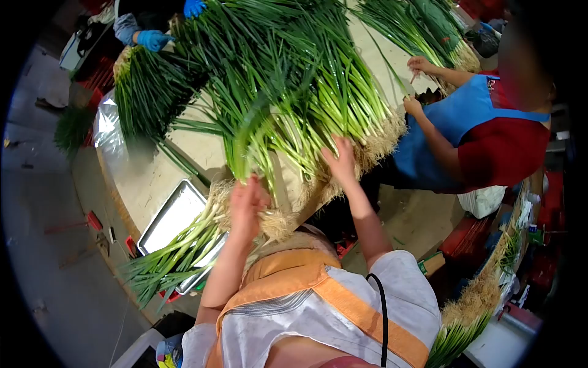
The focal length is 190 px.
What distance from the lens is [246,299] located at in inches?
9.48

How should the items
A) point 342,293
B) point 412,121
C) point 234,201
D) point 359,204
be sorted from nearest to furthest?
point 342,293
point 234,201
point 359,204
point 412,121

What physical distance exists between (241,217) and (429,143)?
2.097ft

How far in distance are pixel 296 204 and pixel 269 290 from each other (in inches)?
15.74

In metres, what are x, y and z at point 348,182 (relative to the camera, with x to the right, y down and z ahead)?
(0.142, 0.000, 0.445)

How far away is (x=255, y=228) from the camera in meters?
0.345

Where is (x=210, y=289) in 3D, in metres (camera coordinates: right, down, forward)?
(-0.164, 0.222, 0.322)

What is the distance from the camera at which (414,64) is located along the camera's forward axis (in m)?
0.551

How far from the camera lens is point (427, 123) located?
0.488 meters

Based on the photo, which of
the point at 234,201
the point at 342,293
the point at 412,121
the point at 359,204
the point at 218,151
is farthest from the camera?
the point at 412,121

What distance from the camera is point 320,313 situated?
0.207 metres

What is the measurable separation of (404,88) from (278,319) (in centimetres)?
91.0

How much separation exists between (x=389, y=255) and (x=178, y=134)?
0.773 metres

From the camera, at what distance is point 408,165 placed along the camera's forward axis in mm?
764

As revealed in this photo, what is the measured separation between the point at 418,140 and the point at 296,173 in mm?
556

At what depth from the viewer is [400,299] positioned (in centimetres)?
18.8

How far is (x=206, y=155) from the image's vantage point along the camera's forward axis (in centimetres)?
62.6

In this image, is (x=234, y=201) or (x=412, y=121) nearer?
(x=234, y=201)

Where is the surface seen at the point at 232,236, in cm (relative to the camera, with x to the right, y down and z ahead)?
(-10.3, 9.7, 32.3)

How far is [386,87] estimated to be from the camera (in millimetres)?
652

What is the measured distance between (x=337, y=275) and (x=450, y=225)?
209.2 cm

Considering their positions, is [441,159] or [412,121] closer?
[441,159]
